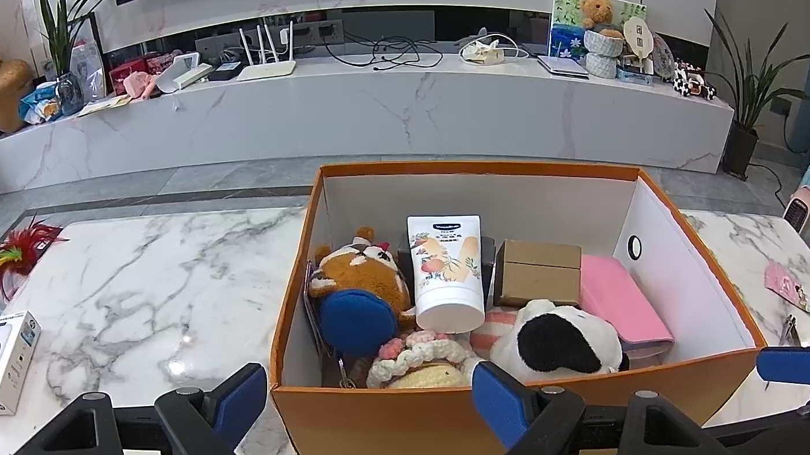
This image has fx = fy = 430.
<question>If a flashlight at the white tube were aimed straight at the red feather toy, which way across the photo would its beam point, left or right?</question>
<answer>left</answer>
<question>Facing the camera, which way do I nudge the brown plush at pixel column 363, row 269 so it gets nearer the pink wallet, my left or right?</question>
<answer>left</answer>
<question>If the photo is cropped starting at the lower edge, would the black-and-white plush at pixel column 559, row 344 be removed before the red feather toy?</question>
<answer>yes</answer>
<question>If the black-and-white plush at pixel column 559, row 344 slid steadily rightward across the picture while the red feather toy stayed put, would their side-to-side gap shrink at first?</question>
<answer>no</answer>
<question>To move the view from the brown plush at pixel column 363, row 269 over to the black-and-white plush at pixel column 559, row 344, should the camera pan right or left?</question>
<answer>right</answer>
